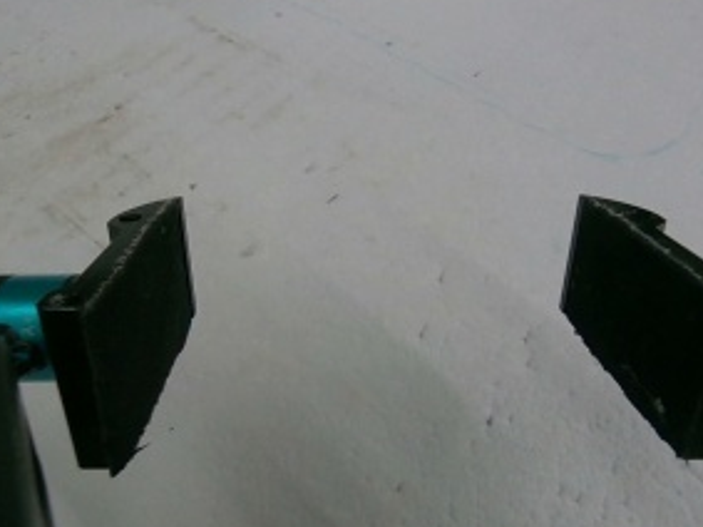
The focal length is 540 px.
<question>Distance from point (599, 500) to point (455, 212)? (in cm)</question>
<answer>approx 8.7 centimetres</answer>
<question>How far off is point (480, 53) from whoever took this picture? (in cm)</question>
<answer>Its depth is about 22.0 centimetres.</answer>
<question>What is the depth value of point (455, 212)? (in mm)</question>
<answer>Close to 170 millimetres.</answer>
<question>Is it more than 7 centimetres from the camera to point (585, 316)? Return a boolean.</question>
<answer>true</answer>
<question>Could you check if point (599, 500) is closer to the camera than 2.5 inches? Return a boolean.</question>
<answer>false</answer>
